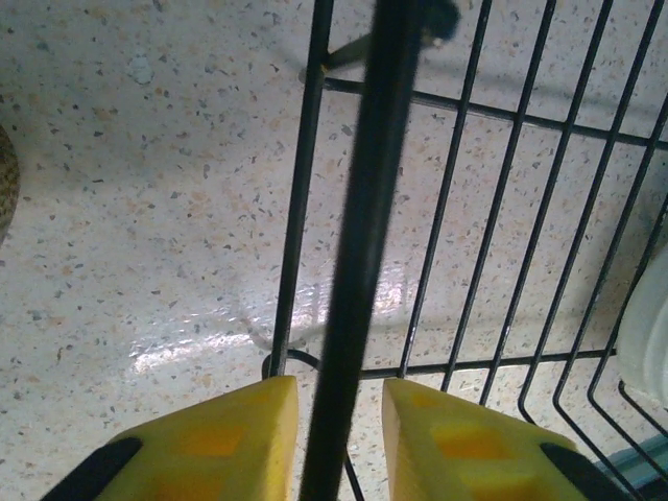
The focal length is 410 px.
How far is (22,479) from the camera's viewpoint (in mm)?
157

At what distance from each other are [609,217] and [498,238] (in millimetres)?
73

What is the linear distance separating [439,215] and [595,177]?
0.290 ft

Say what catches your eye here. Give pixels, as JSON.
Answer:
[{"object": "black wire dish rack", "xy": [365, 188]}]

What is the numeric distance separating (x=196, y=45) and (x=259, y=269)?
82 mm

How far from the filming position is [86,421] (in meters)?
0.157

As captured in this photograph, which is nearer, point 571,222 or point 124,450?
point 124,450

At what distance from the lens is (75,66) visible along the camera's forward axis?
0.398 ft

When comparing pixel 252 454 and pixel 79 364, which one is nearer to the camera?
pixel 252 454

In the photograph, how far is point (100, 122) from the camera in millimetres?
128

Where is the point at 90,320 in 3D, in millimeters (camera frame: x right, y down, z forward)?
(-88, 26, 146)

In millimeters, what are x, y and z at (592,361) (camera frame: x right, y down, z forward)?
(163, 71, 254)

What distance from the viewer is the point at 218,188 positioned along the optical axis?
0.147 m

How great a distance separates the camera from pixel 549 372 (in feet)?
0.798

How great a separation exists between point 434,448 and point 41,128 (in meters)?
0.139

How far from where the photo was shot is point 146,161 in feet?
0.446

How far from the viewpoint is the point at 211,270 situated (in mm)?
155

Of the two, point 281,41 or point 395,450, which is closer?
point 395,450
